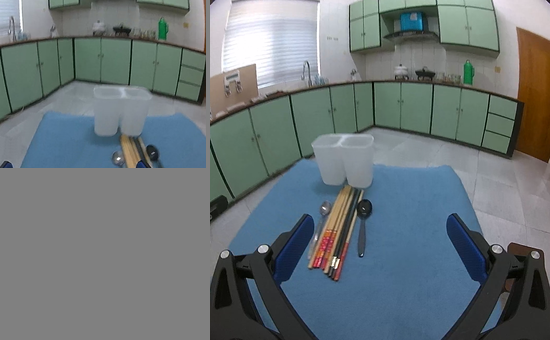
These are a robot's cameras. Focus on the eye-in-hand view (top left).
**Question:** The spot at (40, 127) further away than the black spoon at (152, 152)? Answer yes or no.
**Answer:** Yes

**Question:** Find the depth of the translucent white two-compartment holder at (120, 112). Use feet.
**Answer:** 1.3 feet

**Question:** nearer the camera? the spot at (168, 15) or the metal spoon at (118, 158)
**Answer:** The metal spoon at (118, 158)

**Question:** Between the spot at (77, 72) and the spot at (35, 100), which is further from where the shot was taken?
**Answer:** The spot at (77, 72)

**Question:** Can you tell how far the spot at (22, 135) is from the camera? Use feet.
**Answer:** 3.7 feet

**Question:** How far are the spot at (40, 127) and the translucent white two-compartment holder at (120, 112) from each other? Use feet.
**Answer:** 0.8 feet

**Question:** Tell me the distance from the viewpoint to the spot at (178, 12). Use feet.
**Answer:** 6.9 feet

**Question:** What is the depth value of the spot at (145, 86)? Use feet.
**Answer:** 7.3 feet

